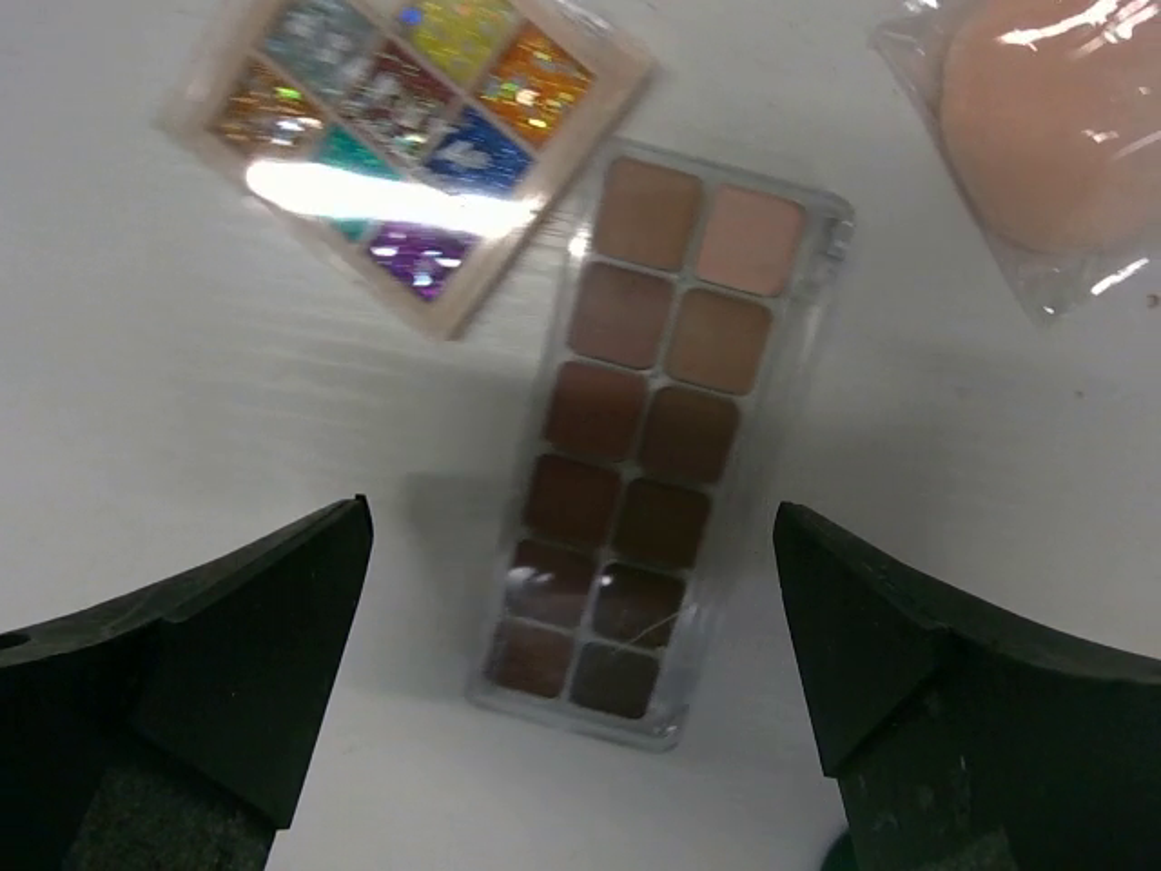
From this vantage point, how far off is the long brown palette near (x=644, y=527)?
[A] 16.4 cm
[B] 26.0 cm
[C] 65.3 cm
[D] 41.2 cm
[A] 16.4 cm
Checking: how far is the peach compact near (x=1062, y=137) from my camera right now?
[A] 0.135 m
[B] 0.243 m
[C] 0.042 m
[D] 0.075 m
[A] 0.135 m
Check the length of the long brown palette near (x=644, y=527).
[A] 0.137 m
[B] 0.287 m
[A] 0.137 m
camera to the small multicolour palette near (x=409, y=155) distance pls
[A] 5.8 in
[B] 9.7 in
[A] 5.8 in
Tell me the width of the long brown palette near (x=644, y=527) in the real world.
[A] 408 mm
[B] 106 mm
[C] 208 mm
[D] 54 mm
[D] 54 mm
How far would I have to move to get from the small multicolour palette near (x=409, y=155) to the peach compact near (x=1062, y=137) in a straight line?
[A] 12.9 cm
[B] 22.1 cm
[A] 12.9 cm
